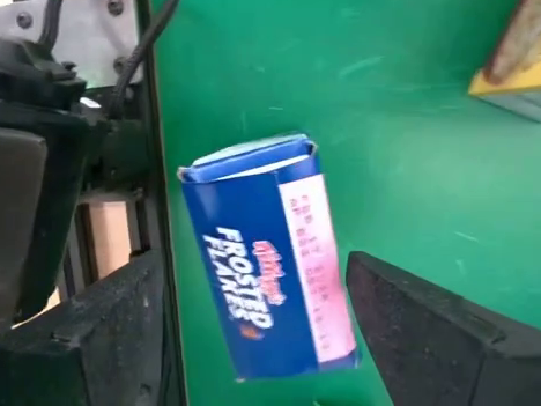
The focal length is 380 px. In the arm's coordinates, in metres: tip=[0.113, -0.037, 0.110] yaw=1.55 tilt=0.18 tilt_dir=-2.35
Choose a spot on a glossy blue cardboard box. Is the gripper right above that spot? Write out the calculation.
Glossy blue cardboard box: pixel (271, 256)
Where the gripper would land: (256, 266)
Gap right in the picture ≈ 0.005 m
Gap up in the picture ≈ 0.003 m
Picture right, in the arm's axes = (cos(yaw), sin(yaw)) = (cos(1.55), sin(1.55)) = (0.021, 1.000)
Picture up, in the arm's axes = (-sin(yaw), cos(yaw)) = (-1.000, 0.021)
Move = gap right × picture right + gap up × picture up = 0.005 × (0.021, 1.000) + 0.003 × (-1.000, 0.021) = (-0.003, 0.005) m
Target = tip + move = (0.113, -0.037) + (-0.003, 0.005) = (0.110, -0.032) m
Distance to move = √((-0.003)² + 0.005²) = 0.006 m
Lined up (within 0.02 m)? 0.006 < 0.02, so yes
